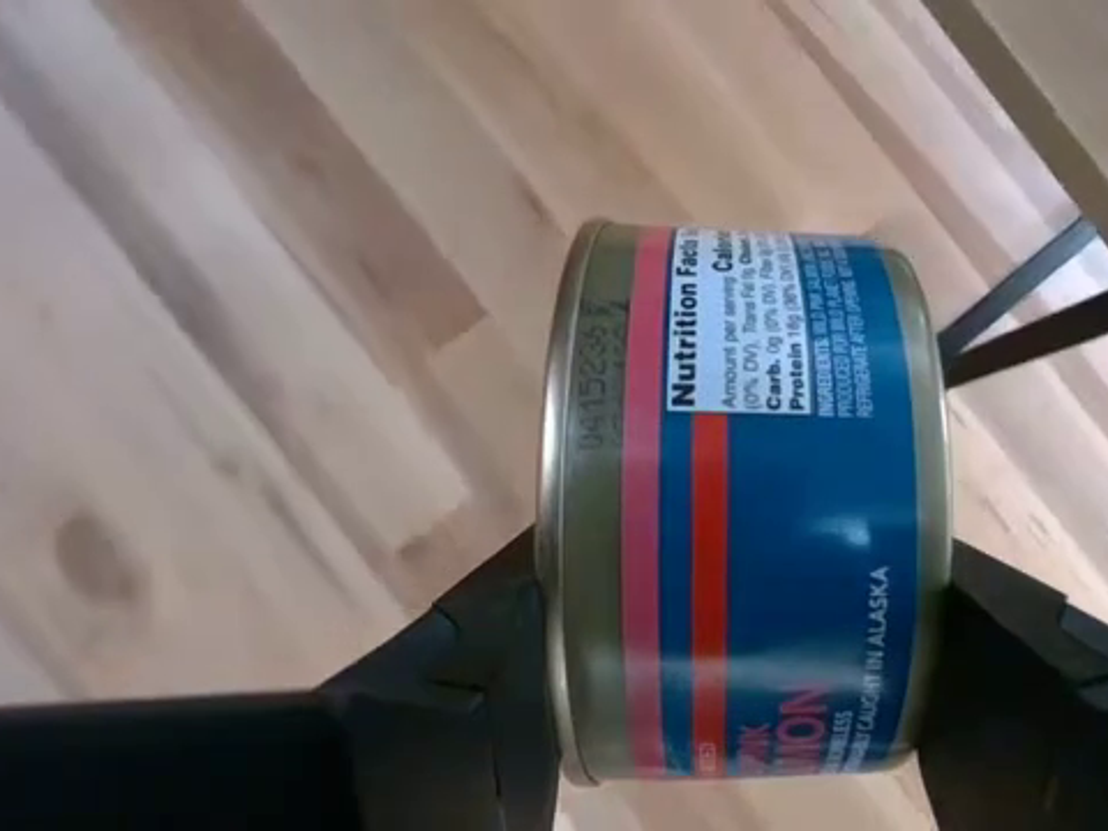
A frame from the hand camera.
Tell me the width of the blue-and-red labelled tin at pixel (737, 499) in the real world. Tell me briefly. The physical width of the blue-and-red labelled tin at pixel (737, 499) comes out to 4.4 centimeters.
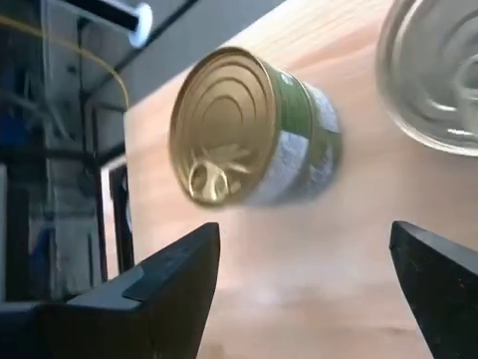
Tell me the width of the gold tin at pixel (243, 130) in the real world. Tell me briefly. The physical width of the gold tin at pixel (243, 130) comes out to 10.1 centimeters.
